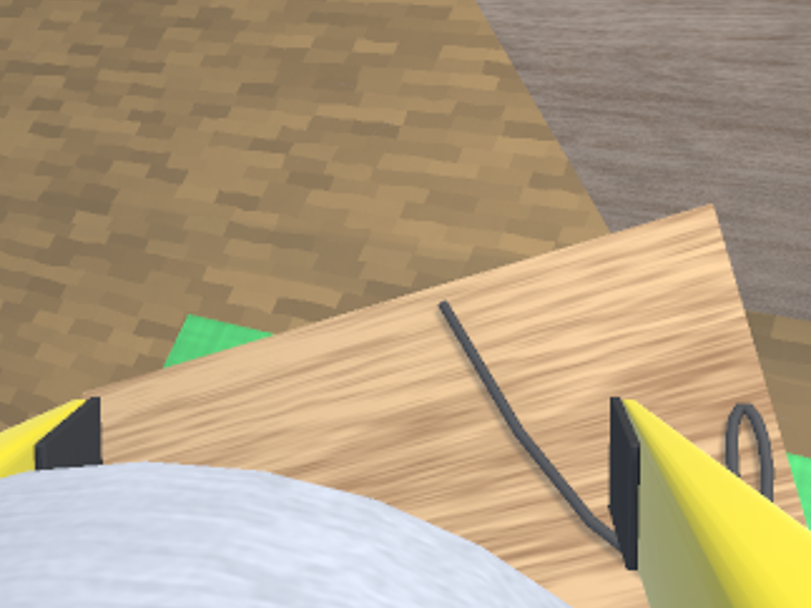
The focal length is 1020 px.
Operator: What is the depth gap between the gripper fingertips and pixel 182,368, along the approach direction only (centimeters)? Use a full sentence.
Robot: Counting only the direction the gripper points, pixel 182,368 is ahead of the jaw tips by 38.0 cm.
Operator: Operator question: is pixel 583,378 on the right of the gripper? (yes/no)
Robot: yes
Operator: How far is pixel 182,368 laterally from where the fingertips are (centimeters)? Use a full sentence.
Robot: The lateral move that lines the hand up with pixel 182,368 is 13.8 cm left.
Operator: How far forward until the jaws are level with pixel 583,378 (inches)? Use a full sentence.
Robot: Along where the gripper points, the separation between its tips and pixel 583,378 is 11.6 in.
